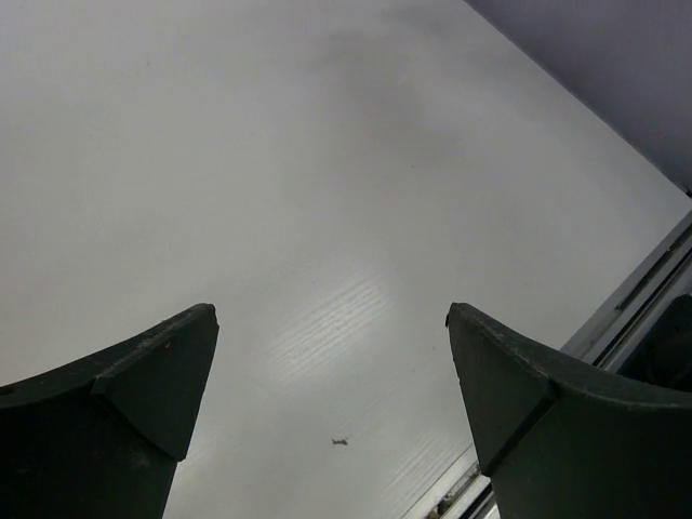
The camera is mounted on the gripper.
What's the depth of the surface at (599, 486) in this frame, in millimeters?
66 millimeters

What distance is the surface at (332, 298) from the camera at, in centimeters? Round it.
38 centimeters

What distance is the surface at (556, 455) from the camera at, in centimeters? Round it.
8 centimeters

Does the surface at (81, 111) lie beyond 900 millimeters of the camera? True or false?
false

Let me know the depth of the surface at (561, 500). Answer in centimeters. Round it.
8 centimeters

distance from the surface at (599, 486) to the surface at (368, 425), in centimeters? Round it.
29 centimeters

